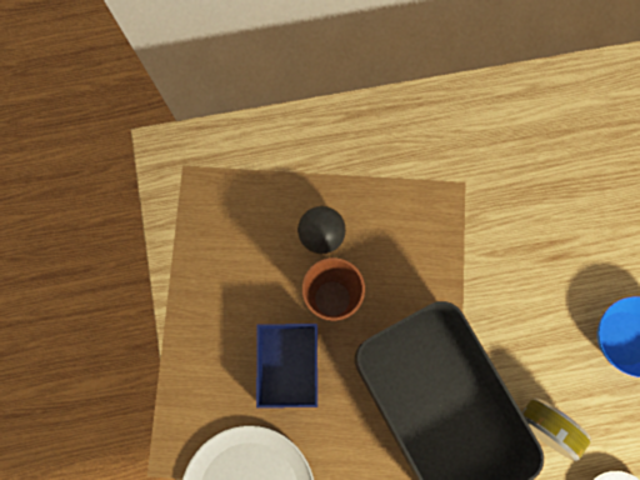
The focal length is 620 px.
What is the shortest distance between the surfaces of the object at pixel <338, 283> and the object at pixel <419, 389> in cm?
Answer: 3.7 cm
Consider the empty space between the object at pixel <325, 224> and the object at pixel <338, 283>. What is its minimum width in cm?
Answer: 2.9 cm
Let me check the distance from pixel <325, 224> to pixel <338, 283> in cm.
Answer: 9.5 cm
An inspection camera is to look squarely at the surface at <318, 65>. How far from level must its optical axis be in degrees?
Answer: 0°
